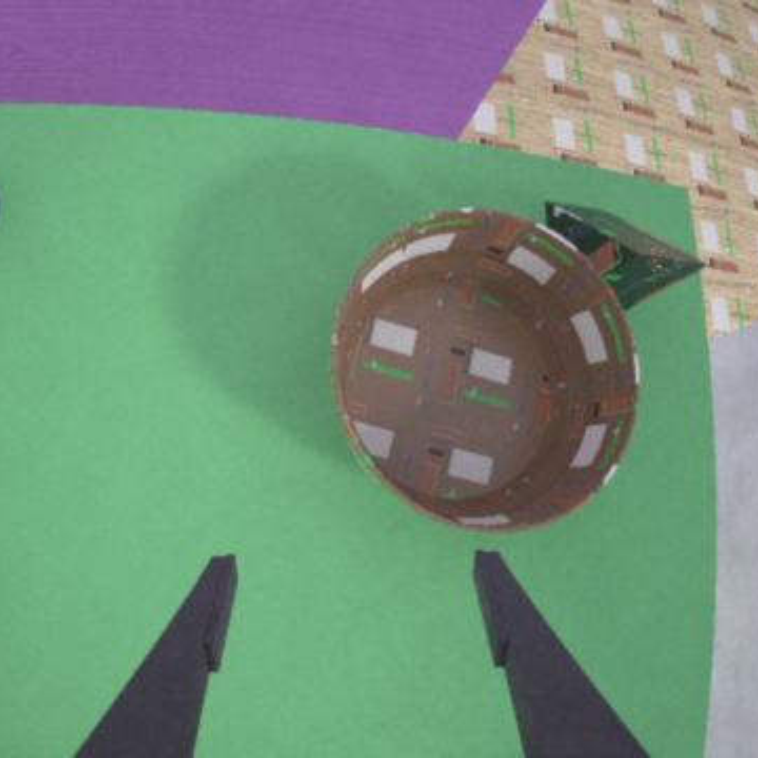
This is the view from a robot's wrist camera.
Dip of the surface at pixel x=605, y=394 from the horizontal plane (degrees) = 79
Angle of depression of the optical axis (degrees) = 73
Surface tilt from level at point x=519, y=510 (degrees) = 77
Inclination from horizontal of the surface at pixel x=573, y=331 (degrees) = 74
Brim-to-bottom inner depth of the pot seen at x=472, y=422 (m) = 0.065
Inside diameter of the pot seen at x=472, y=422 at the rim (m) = 0.150
